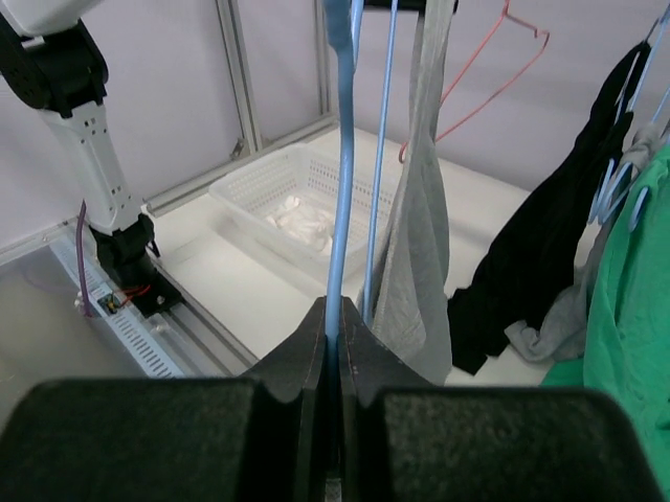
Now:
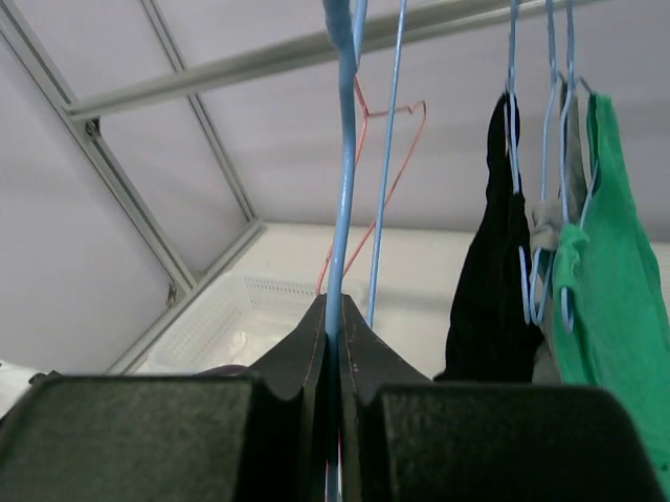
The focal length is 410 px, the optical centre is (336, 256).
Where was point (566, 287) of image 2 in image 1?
[648, 187]
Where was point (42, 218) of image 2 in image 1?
[153, 28]
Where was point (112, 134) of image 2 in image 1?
out of view
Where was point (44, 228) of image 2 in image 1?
[152, 39]
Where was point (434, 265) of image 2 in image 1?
[487, 206]
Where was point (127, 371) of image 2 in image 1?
[180, 199]
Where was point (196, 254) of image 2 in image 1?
[268, 123]
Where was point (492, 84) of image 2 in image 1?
[624, 45]
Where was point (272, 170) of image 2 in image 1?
[366, 70]
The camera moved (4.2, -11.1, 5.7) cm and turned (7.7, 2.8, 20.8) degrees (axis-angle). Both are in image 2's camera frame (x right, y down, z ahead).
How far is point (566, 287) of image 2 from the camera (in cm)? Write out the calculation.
In image 1: (648, 187)
Lens distortion: small
With the camera's turn undone = (648, 187) rotated by (-7.7, -2.8, -20.8) degrees = (577, 147)
Disparity in y = 147 - 287 = -140 px
Pixels from centre = 147 - 256 = -109 px
Depth = (focal length * move down - pixels from centre * move ahead) / disparity = (410 * (-11.1) - (-109) * 5.7) / (-140) = (-4551 - (-621.3)) / (-140) = -3929.7 / (-140) = 28.1 cm
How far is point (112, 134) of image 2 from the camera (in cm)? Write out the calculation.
In image 1: out of view, so can't triangulate
Depth by eye ≈ 89.1 cm
